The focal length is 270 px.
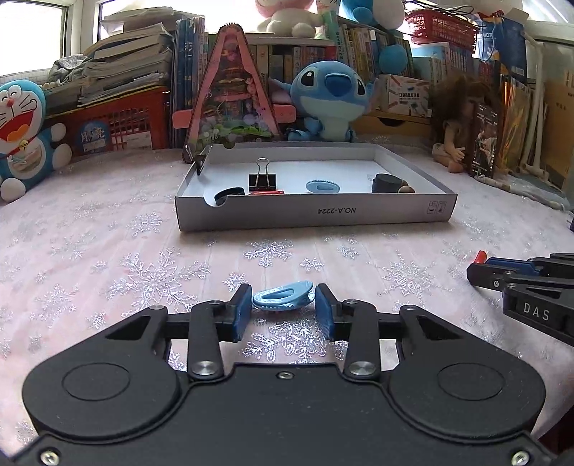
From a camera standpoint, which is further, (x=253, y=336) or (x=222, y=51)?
(x=222, y=51)

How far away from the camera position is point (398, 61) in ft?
1.672

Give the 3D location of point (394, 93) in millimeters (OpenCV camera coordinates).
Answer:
(256, -314, 541)

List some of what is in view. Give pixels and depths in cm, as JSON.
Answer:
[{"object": "pink cloth", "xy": [108, 251], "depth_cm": 20.7}, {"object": "smooth blue plastic clip", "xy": [283, 296], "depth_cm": 16.0}, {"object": "matt white cardboard tray", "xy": [316, 215], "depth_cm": 24.9}]

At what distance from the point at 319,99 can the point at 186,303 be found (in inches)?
15.86

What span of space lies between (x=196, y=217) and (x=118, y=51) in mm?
463

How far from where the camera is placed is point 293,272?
0.199 m

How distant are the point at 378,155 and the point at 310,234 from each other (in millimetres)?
285

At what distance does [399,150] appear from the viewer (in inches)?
20.90

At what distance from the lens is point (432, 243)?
9.45 inches

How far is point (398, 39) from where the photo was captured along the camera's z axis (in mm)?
511

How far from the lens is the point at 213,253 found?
0.710 feet

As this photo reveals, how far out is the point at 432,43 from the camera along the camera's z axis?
52.4cm

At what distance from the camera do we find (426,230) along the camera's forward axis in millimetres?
261

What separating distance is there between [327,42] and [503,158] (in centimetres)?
60.1

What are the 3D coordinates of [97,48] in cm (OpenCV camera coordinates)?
(-39.9, -37.7, 36.3)

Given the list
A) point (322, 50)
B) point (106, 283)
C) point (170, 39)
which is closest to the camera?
point (106, 283)

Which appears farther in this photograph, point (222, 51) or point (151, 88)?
point (151, 88)
